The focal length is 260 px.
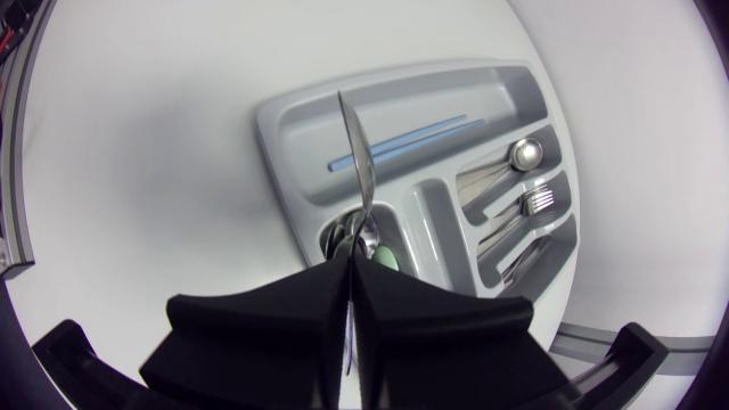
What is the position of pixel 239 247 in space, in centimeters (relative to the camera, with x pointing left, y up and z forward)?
(8.5, -4.2, 17.8)

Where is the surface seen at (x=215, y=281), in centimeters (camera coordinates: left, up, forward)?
(10.4, -6.8, 16.7)

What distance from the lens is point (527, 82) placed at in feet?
0.911

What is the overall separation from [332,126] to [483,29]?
338 mm

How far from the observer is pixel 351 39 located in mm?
231

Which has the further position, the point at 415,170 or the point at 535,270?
the point at 535,270

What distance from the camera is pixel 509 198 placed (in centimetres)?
25.8

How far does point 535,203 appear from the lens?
0.973ft

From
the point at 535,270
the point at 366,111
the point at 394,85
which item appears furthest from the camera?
the point at 535,270

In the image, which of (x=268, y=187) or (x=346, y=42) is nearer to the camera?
(x=268, y=187)

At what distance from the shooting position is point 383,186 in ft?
0.595

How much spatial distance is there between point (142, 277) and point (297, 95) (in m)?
0.186

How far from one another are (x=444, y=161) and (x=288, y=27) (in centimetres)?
19.0

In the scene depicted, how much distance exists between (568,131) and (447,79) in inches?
17.72

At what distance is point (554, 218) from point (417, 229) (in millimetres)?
216

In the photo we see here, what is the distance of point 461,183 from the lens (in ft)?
0.837

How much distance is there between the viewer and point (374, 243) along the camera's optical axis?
0.204 metres

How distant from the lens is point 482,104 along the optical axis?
291mm

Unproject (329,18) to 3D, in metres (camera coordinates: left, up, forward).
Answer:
(0.025, 0.179, 0.224)

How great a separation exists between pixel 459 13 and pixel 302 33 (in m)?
0.268

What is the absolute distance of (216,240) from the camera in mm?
172

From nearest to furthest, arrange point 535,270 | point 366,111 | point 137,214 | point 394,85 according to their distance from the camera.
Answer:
point 137,214, point 394,85, point 366,111, point 535,270
